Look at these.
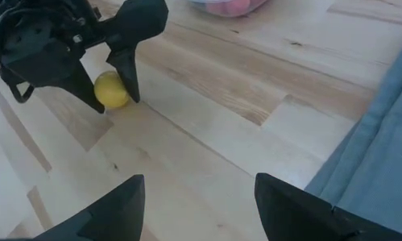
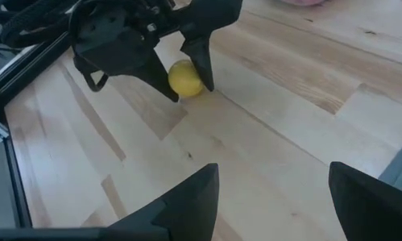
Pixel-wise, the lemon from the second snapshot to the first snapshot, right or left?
Left

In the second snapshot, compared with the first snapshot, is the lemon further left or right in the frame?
Right

